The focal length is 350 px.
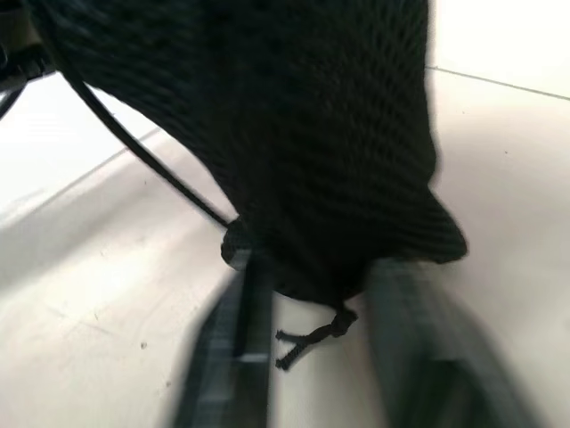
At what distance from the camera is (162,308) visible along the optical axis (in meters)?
0.134

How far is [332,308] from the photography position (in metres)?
0.091

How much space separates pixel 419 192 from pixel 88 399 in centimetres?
12.5

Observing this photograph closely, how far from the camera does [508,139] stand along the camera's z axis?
0.134 meters

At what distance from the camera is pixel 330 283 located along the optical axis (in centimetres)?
8.6

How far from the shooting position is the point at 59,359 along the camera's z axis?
5.24 inches

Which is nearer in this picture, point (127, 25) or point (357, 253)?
point (127, 25)

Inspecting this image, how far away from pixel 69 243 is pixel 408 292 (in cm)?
17.7

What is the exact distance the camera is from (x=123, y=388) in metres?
0.116

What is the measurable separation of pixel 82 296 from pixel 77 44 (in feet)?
0.384

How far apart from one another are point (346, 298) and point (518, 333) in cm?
4.4

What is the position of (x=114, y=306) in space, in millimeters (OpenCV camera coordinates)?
(-69, 38, 143)

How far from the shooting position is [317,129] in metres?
0.069

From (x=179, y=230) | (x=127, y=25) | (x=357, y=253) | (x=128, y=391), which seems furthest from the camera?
(x=179, y=230)

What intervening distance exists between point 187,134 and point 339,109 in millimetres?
31

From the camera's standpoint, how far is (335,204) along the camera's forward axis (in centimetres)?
7.7

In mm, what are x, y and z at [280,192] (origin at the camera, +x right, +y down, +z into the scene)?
(-1, -4, 71)

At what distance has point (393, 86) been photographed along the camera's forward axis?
7.5 cm

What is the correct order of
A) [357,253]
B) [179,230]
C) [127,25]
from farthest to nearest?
[179,230] > [357,253] > [127,25]

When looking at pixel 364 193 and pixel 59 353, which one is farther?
pixel 59 353

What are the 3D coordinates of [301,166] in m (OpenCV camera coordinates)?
(0.004, -0.010, 0.071)

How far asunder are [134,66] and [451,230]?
0.085 meters
